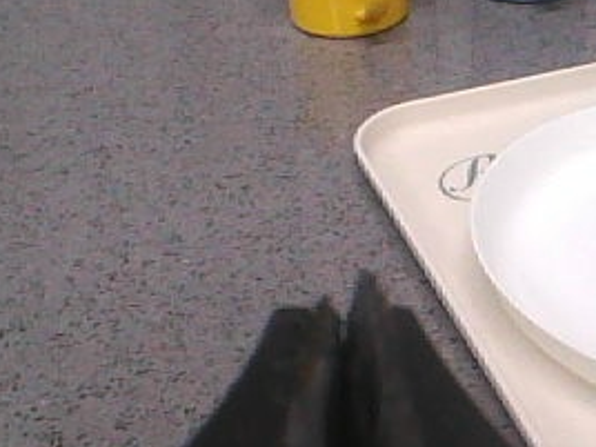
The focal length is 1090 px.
estimated 3D distance, the point at x=145, y=396 to the point at x=550, y=372: 131 millimetres.
estimated 3D distance, the point at x=63, y=314 to the point at x=572, y=299: 182 millimetres.
estimated 3D distance, the point at x=481, y=116 to the point at x=47, y=376: 229 millimetres.
the point at x=550, y=372 vs the point at x=481, y=116 farther: The point at x=481, y=116.
the point at x=63, y=314 depth (from camera): 403 millimetres.
farthest of the point at x=528, y=16 and the point at x=145, y=396: The point at x=528, y=16.
measured depth of the point at x=572, y=299: 379 millimetres.
the point at x=47, y=376 observed depth: 376 millimetres.
